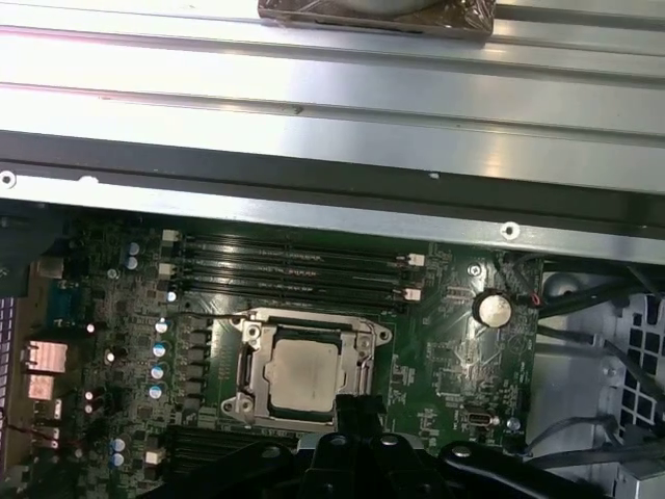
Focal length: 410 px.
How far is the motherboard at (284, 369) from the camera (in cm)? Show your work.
True span ≈ 30.4 cm
Edge pixels: (32, 350), (529, 389)
Span in pixels = √((529 - 32)² + (389 - 350)²) = 499 px
Depth = focal length × true span / span in pixels = 410 × 30.4 / 499 = 25.0 cm
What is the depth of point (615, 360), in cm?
27.1
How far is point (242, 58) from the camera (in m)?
0.288
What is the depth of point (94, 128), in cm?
28.5
